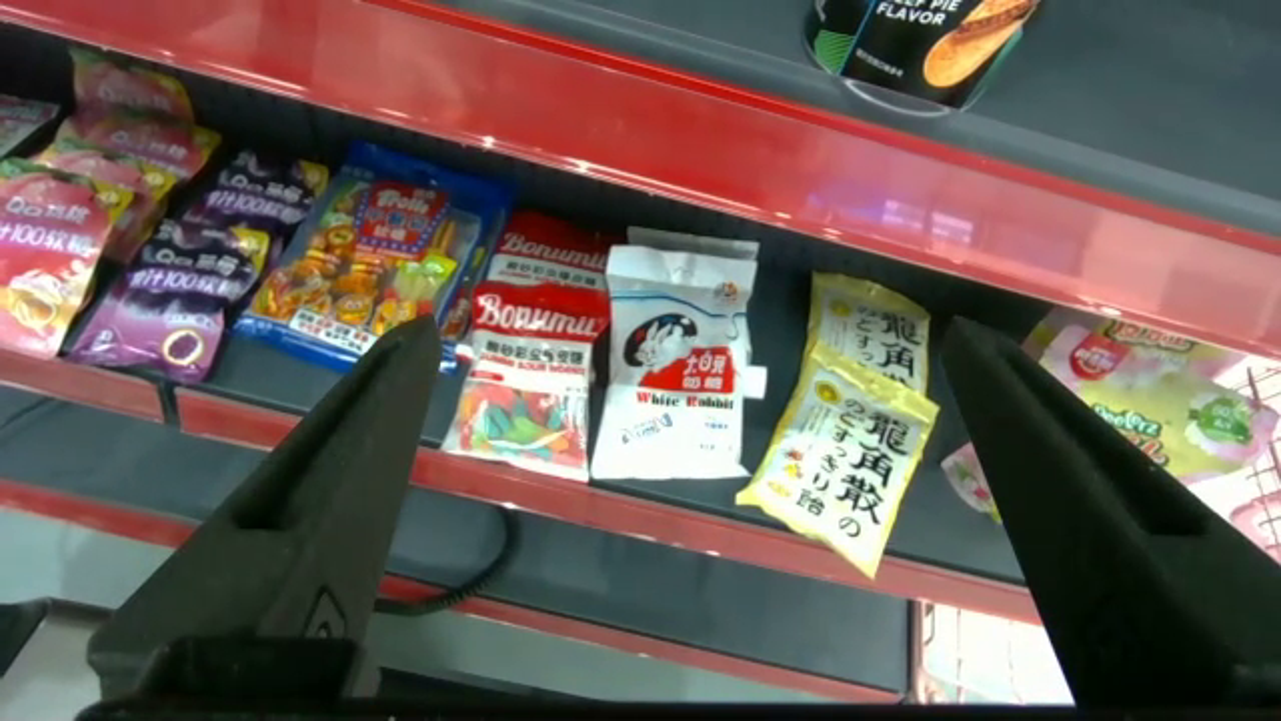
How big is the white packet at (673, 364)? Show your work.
True size ~ 21.4 cm
Edges: (668, 477), (679, 253)
Size in the image = sqrt((679 - 668)**2 + (477 - 253)**2) = 224 px
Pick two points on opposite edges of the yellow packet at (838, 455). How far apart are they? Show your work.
True size ~ 12.7 cm
Edges: (780, 426), (904, 490)
Size in the image = sqrt((904 - 780)**2 + (490 - 426)**2) = 140 px
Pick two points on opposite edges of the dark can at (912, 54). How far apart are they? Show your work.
True size ~ 6.0 cm
Edges: (813, 54), (1007, 54)
Size in the image = 1007 - 813 = 194 px
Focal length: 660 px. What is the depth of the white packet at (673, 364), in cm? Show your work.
Distance from the camera = focal length * true size / size in the image = 660 * 21.4 / 224 = 63.1 cm
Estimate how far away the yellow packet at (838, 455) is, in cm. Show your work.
Distance from the camera = focal length * true size / size in the image = 660 * 12.7 / 140 = 59.9 cm
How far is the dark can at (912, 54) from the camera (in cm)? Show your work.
Distance from the camera = focal length * true size / size in the image = 660 * 6.0 / 194 = 20.4 cm
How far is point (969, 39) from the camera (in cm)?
19.7
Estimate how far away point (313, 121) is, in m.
0.661
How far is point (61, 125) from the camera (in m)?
0.655
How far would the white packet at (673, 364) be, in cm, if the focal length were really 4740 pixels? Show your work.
Distance from the camera = focal length * true size / size in the image = 4740 * 21.4 / 224 = 452.8 cm
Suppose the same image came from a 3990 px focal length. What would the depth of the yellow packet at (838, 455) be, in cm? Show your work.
Distance from the camera = focal length * true size / size in the image = 3990 * 12.7 / 140 = 361.9 cm
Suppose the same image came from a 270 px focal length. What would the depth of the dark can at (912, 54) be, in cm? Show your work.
Distance from the camera = focal length * true size / size in the image = 270 * 6.0 / 194 = 8.4 cm
